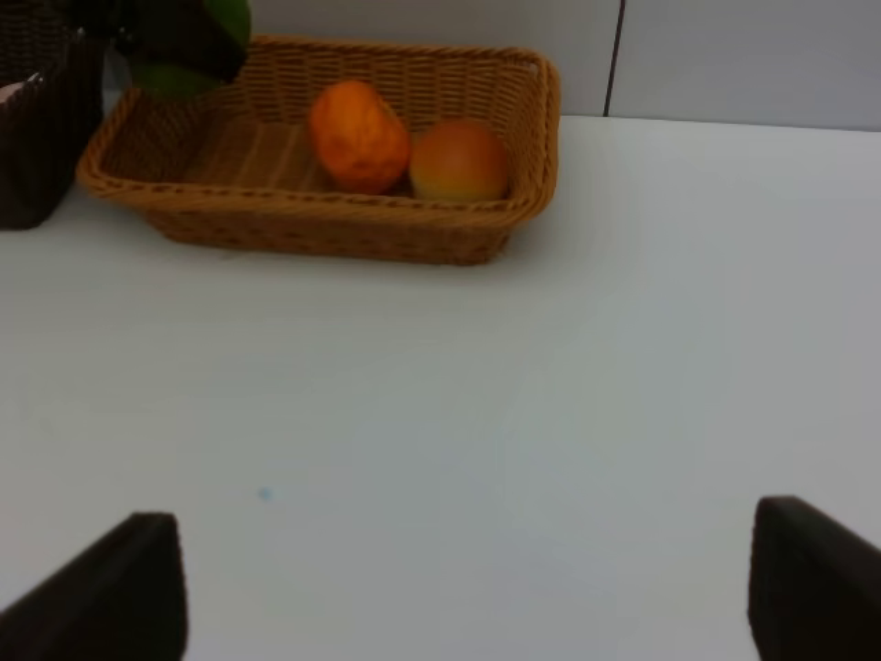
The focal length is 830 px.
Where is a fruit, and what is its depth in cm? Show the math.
Location: (460, 159)
Opposite edges: (410, 161), (505, 161)
Apparent size = 505 − 410 = 95 px
True size ≈ 5.8 cm
Depth = focal length × true size ÷ apparent size = 830 × 5.8 ÷ 95 = 50.7 cm
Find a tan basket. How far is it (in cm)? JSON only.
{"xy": [218, 168], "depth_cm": 56.5}
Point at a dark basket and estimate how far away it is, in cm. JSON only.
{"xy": [50, 117], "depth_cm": 51.3}
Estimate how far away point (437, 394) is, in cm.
43.2
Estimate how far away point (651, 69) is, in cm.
58.5
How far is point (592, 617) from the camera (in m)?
0.348
